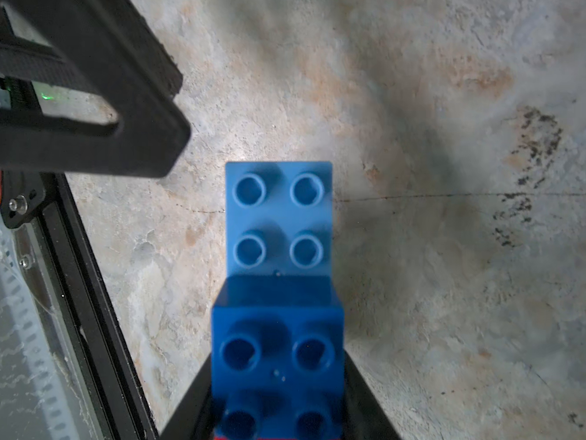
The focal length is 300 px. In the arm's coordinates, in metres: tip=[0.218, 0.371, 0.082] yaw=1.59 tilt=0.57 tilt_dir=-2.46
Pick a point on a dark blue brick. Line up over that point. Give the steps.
Dark blue brick: pixel (278, 360)
Spot straight below the gripper: (271, 366)
Offset right in the image: about 0.010 m
Offset up in the image: about 0.015 m
Image right, in the arm's axes = (cos(yaw), sin(yaw)) = (cos(1.59), sin(1.59)) = (-0.019, 1.000)
Image up, in the arm's axes = (-sin(yaw), cos(yaw)) = (-1.000, -0.019)
Move = offset right * image right + offset up * image up = 0.010 * (-0.019, 1.000) + 0.015 * (-1.000, -0.019) = (-0.015, 0.010) m
Target = tip + move = (0.218, 0.371) + (-0.015, 0.010) = (0.203, 0.381) m
Length of the move = sqrt((-0.015)^2 + 0.010^2) = 0.018 m
Lined up before moving (within 0.02 m)? 0.018 < 0.02, so yes
